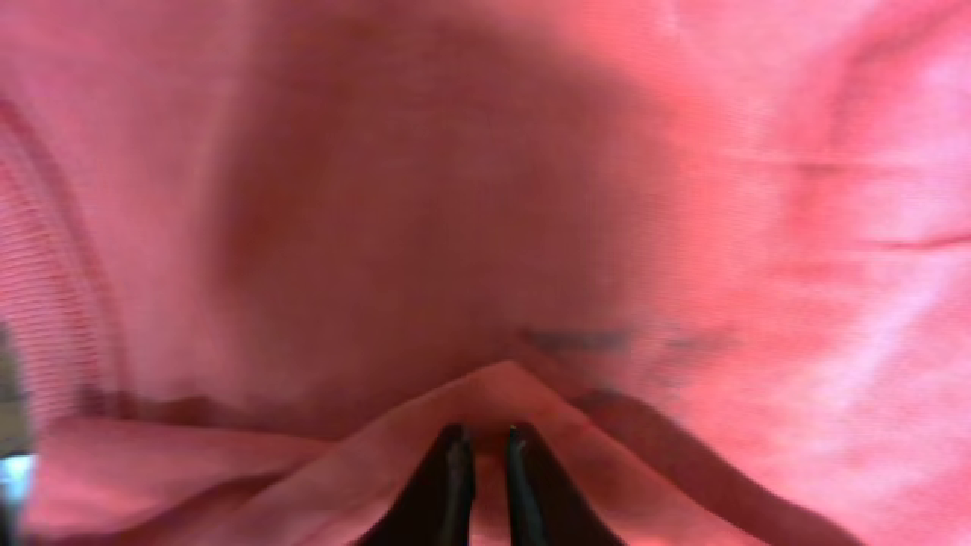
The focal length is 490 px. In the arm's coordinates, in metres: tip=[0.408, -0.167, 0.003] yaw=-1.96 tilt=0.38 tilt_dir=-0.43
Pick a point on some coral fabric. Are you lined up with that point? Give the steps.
Coral fabric: pixel (389, 219)
Where the gripper would land: (484, 434)
Offset right in the image ~ -0.020 m
Offset up in the image ~ 0.045 m
Image right, in the arm's axes = (cos(yaw), sin(yaw)) = (cos(-1.96), sin(-1.96)) = (-0.379, -0.925)
Image up, in the arm's axes = (-sin(yaw), cos(yaw)) = (0.925, -0.379)
Move = offset right * image right + offset up * image up = -0.020 * (-0.379, -0.925) + 0.045 * (0.925, -0.379) = (0.049, 0.001) m
Target = tip + move = (0.408, -0.167) + (0.049, 0.001) = (0.457, -0.166) m
Distance to move = sqrt(0.049**2 + 0.001**2) = 0.049 m
Lined up (within 0.02 m)? 0.049 >= 0.02, so no
